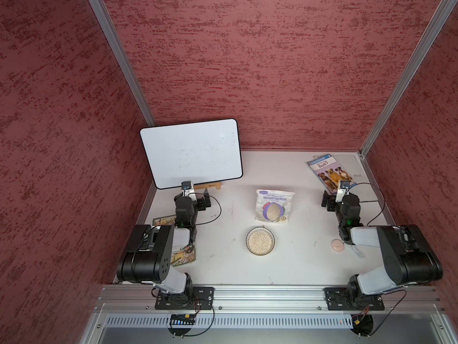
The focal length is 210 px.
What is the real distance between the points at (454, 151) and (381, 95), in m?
0.42
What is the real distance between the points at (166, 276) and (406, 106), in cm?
112.5
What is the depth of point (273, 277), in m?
0.81
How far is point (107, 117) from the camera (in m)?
0.80
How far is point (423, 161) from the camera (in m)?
0.83
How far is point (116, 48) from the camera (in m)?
0.82
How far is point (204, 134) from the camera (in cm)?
92.1
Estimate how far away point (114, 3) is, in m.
0.73
